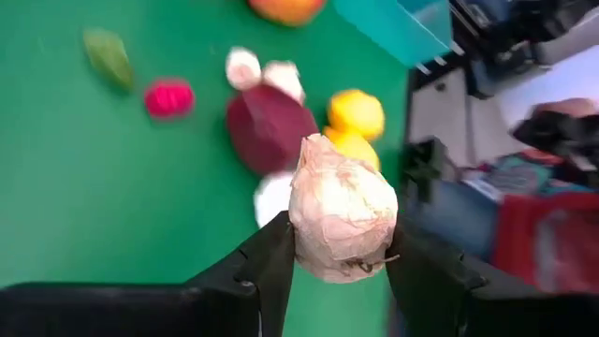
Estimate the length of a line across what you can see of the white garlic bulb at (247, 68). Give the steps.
Real size ≈ 3.1 cm
Edges: (226, 68), (260, 68)
Size in pixels = 260 - 226 = 34 px
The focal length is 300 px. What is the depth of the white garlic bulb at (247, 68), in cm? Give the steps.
Distance = focal length * real size / size in pixels = 300 * 3.1 / 34 = 27.4 cm
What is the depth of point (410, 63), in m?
0.468
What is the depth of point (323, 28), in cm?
37.9
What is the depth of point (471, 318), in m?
0.053
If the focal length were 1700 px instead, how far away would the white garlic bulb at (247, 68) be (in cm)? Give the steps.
Distance = focal length * real size / size in pixels = 1700 * 3.1 / 34 = 155.0 cm
